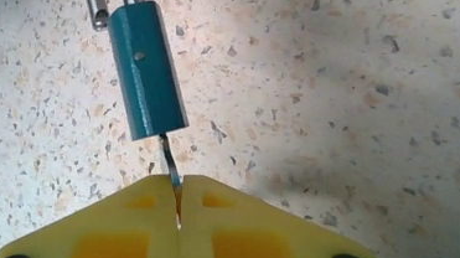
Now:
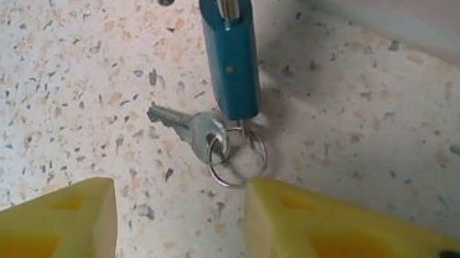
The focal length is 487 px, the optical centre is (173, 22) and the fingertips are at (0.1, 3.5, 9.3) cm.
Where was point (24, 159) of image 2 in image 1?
[36, 181]
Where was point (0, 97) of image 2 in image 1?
[10, 130]
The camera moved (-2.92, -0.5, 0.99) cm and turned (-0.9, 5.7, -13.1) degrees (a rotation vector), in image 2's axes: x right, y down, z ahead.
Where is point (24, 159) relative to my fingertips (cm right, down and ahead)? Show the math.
Match in image 1: (36, 181)
Lens distortion: small
With the camera's turn undone = (36, 181) rotated by (0.9, -5.7, 13.1) degrees = (-50, 137)
Parallax in x = -50 − 24 = -74 px
Pixels from centre = -50 − 173 = -223 px
Depth = (focal length × move right − pixels from centre × move ahead) / parallax = (487 × (-2.92) − (-223) × 0.99) / (-74) = (-1422.04 − (-220.77)) / (-74) = -1201.27 / (-74) = 16.2 cm
Right of the camera = (x − centre x) × depth / focal length = (24 − 173) × 16.2 / 487 = -5.0 cm
Down from the camera = (y − centre y) × depth / focal length = (159 − 22) × 16.2 / 487 = 4.6 cm
Offset = (right, down, depth) − fingertips = (-5.0, 4.6, 16.2) − (0.1, 3.5, 9.3) = (-5.1, 1.1, 6.9) cm
Between the fingers? no
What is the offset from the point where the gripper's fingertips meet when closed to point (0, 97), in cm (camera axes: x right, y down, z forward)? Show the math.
Match in image 1: (10, 130)
Lens distortion: small
With the camera's turn undone = (10, 130) rotated by (0.9, -5.7, 13.1) degrees = (-66, 80)
Parallax in x = -66 − 0 = -66 px
Pixels from centre = -66 − 173 = -239 px
Depth = (focal length × move right − pixels from centre × move ahead) / parallax = (487 × (-2.92) − (-239) × 0.99) / (-66) = (-1422.04 − (-236.61)) / (-66) = -1185.43 / (-66) = 18.0 cm
Right of the camera = (x − centre x) × depth / focal length = (0 − 173) × 18.0 / 487 = -6.4 cm
Down from the camera = (y − centre y) × depth / focal length = (97 − 22) × 18.0 / 487 = 2.8 cm
Offset = (right, down, depth) − fingertips = (-6.4, 2.8, 18.0) − (0.1, 3.5, 9.3) = (-6.5, -0.7, 8.7) cm
Between the fingers? no
